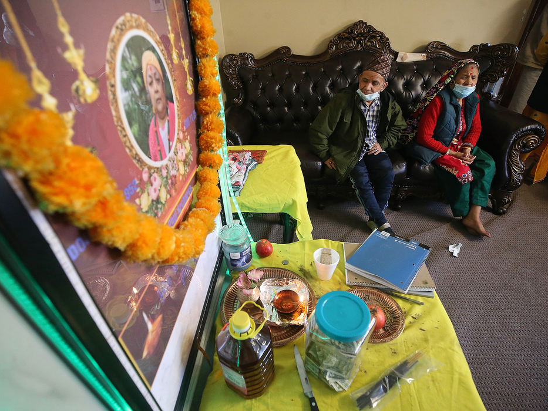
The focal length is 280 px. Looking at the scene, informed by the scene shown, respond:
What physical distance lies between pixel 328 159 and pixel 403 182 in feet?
2.16

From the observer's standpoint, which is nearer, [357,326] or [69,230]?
[69,230]

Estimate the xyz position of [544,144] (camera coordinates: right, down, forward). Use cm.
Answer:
(239, -54, 242)

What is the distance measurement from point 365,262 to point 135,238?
2.38 ft

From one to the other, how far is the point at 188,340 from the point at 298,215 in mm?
749

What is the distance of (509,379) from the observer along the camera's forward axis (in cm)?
129

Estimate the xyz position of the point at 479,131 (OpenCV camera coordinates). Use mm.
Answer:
(1636, -591, 2189)

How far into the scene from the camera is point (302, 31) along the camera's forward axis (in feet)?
8.71

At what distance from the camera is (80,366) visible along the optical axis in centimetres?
37

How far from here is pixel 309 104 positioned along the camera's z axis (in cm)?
265

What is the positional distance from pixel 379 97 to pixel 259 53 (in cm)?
140

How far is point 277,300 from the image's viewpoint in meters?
0.77

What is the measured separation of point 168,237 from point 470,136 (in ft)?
8.33

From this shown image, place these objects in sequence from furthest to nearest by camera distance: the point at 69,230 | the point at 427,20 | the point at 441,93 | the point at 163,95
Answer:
the point at 427,20
the point at 441,93
the point at 163,95
the point at 69,230

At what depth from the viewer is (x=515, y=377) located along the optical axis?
1291mm

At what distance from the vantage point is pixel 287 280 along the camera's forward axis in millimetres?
841

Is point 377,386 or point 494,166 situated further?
point 494,166

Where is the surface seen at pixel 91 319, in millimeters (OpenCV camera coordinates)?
(-216, 135, 330)

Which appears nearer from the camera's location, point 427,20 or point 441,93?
point 441,93

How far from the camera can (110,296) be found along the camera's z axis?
0.39 meters

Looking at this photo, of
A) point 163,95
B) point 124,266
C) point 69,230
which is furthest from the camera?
point 163,95

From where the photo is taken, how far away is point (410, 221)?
7.42 feet

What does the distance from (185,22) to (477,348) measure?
1873mm
